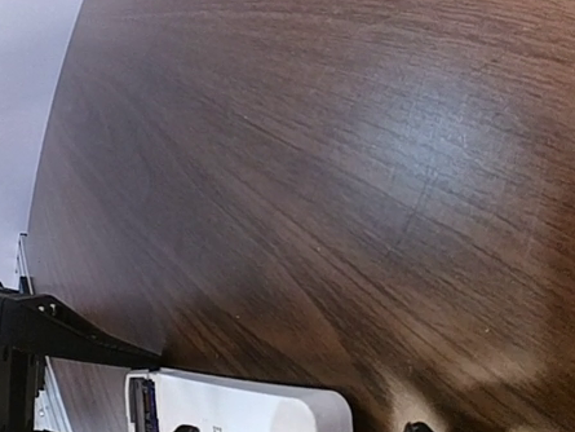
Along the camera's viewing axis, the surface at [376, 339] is 116 millimeters out.
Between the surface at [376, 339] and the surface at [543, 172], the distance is 62 millimeters.
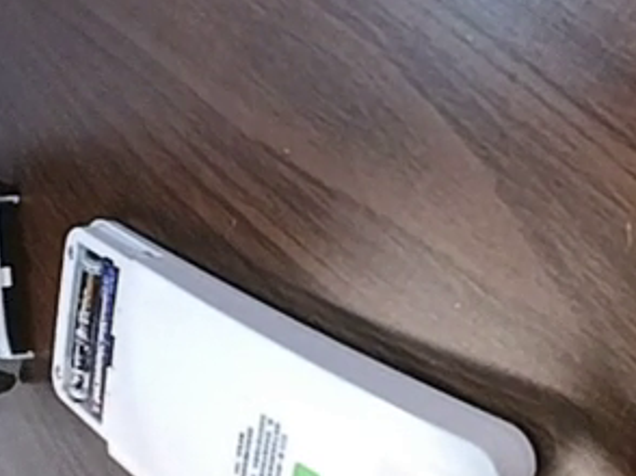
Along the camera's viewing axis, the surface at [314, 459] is 135 millimeters out.
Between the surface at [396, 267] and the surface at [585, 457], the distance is 51 millimeters.
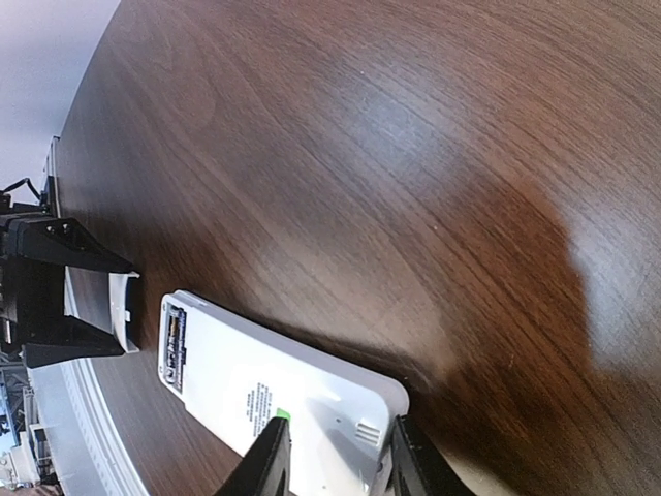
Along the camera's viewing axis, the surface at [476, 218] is 100 millimeters out.
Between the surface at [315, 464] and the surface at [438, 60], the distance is 146 millimeters.
